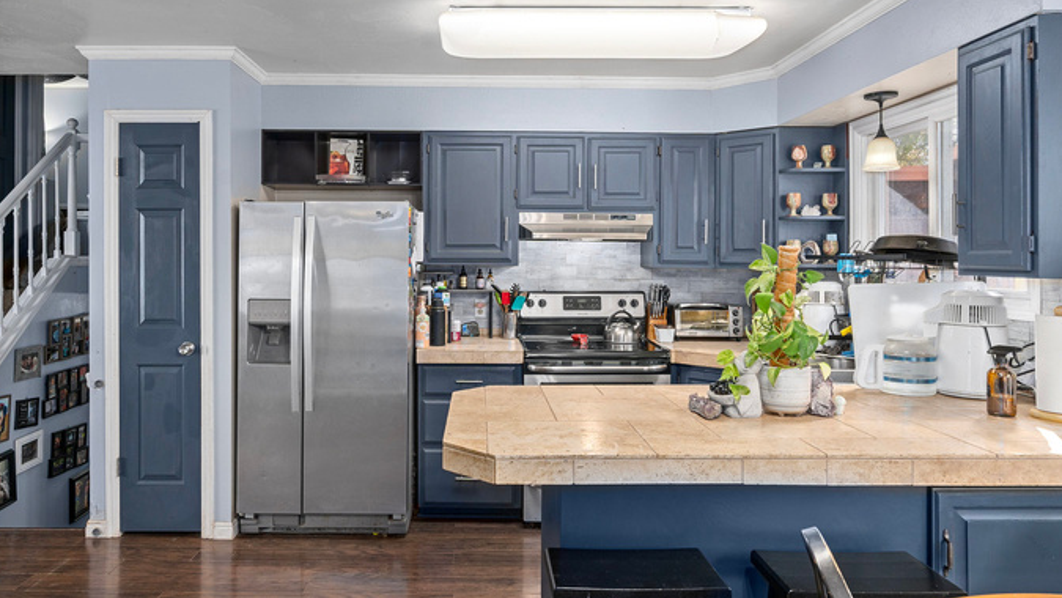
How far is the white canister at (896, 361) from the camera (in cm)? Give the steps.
Edges: (857, 365), (937, 365)
Physical span ≈ 28.6 cm
Apparent span = 937 - 857 = 80 px
Focal length ≈ 770 px
Distance from the camera = focal length × physical span / apparent span = 770 × 28.6 / 80 = 275.3 cm
